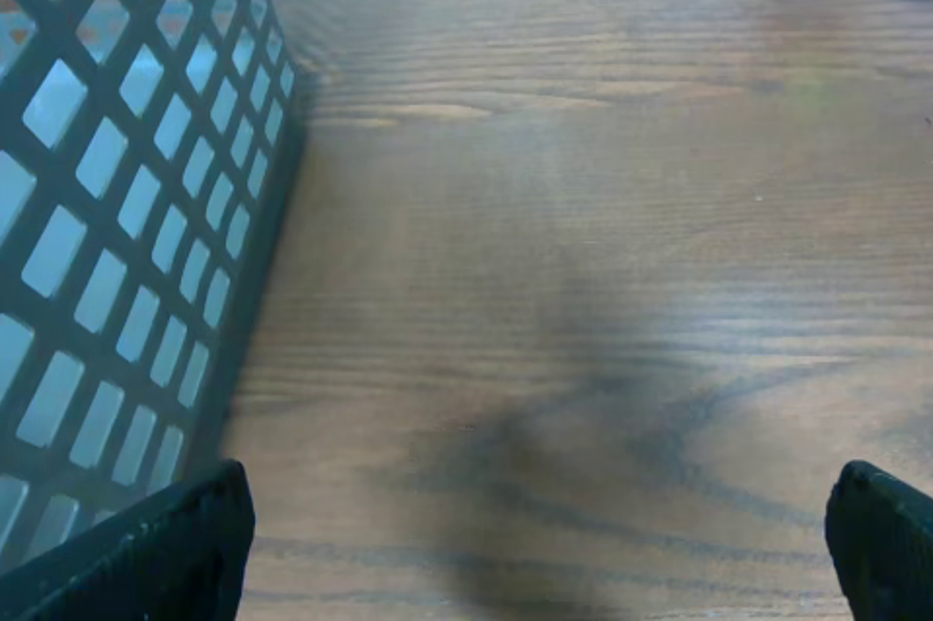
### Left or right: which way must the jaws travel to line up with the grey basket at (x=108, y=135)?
The answer is left.

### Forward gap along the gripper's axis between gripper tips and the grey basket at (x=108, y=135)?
I'd say 5.2 in.

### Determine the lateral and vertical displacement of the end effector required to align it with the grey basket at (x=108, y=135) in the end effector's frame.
Move 5.5 in left and 0.9 in up.

